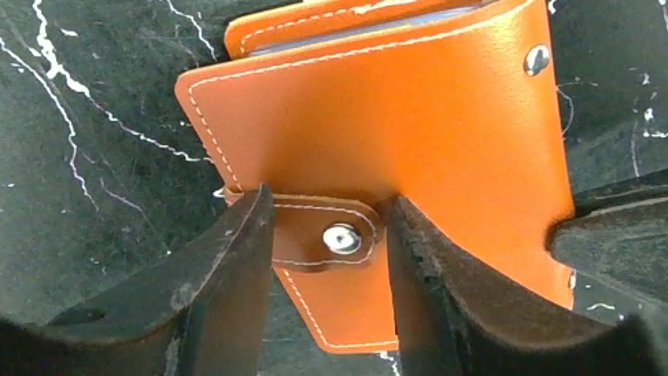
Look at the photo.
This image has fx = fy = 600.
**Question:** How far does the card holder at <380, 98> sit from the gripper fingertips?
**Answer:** 3.7cm

